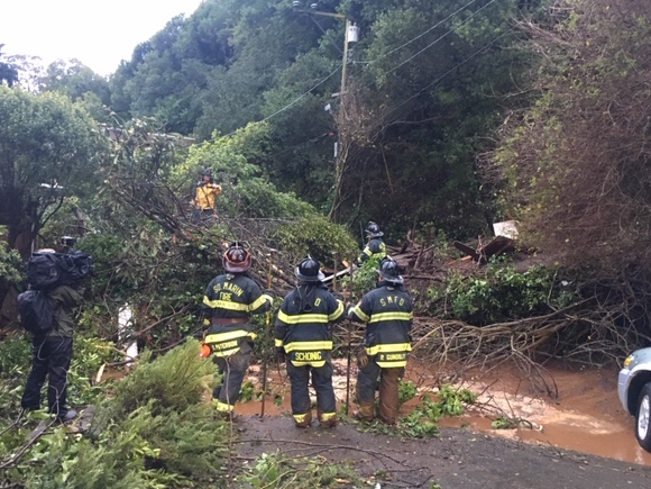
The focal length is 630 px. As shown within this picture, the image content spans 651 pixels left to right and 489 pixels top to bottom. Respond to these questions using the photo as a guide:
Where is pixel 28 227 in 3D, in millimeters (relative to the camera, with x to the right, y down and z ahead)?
(-4858, -276, 10174)

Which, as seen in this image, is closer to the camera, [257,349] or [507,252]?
[257,349]

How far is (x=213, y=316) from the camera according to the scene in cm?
641

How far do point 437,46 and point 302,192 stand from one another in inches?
289

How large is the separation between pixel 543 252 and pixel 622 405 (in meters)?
2.81

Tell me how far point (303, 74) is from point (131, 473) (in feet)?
67.9

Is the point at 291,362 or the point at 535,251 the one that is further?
the point at 535,251

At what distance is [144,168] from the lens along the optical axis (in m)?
9.99

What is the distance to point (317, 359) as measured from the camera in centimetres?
614

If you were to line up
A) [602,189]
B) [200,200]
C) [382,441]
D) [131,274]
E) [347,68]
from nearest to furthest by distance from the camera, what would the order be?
[382,441], [602,189], [131,274], [200,200], [347,68]

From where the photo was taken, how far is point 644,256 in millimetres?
7748

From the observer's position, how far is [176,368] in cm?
514

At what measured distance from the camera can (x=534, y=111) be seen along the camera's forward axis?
8.80 meters

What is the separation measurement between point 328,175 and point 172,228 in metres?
12.3

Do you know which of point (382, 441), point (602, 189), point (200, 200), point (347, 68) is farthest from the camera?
point (347, 68)

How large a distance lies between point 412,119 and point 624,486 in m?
16.9

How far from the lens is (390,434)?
20.1ft

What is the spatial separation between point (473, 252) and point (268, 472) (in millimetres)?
7301

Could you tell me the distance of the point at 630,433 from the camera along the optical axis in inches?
264

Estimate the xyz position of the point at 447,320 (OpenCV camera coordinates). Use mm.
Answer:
(1776, 1114, 9156)

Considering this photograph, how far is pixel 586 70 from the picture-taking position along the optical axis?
7780 millimetres

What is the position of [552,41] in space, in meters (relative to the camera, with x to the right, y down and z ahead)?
(3.11, -2.78, 8.62)

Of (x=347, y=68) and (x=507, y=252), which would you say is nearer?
(x=507, y=252)
